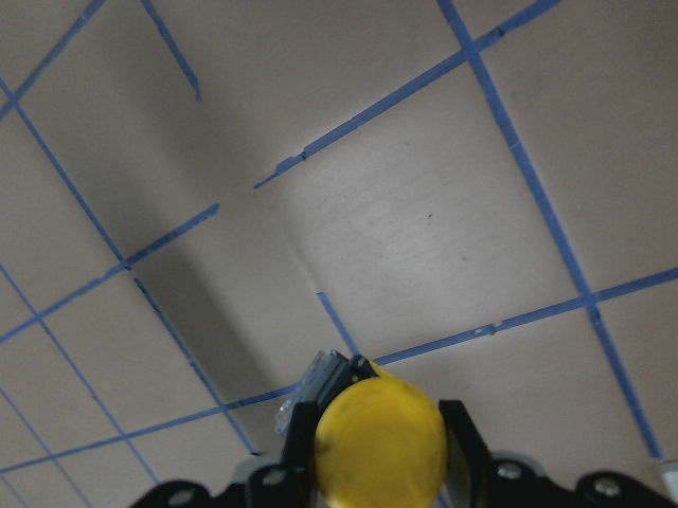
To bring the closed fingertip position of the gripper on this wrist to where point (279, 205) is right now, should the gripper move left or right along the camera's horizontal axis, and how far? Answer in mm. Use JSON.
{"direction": "left", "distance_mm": 77}

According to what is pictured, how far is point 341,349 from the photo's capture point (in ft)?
1.856

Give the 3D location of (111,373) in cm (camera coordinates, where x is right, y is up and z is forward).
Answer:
(-34.6, -17.8, 74.4)

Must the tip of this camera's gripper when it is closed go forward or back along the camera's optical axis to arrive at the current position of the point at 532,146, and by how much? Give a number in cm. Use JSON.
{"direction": "forward", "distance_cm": 24.6}

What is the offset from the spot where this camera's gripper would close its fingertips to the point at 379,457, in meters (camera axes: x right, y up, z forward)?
(-0.001, 0.001, -0.024)

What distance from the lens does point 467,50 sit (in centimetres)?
39.4

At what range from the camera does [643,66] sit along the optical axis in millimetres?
357

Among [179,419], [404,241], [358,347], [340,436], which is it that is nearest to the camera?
[340,436]

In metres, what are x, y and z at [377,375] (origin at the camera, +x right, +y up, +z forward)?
(0.015, -0.048, 0.198)

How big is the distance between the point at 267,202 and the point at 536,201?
264 mm

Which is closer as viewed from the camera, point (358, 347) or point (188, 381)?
point (358, 347)

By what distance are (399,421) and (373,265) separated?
36.8cm

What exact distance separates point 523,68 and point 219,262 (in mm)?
378

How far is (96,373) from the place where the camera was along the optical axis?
0.758m

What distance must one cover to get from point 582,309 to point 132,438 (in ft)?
2.310

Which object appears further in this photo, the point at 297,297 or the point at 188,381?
the point at 188,381

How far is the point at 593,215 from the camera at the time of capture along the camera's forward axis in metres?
0.412

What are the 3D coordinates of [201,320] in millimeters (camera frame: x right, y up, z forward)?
(-177, -82, 628)

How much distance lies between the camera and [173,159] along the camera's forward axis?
0.541 meters

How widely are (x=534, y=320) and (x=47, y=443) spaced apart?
897 mm

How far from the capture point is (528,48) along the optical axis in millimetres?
378

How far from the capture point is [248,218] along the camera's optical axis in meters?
0.538

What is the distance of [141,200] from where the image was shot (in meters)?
0.582

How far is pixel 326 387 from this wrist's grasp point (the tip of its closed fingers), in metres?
0.042

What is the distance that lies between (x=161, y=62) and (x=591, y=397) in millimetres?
542

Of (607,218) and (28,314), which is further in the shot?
(28,314)

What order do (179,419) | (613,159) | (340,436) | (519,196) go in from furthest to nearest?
(179,419) → (519,196) → (613,159) → (340,436)
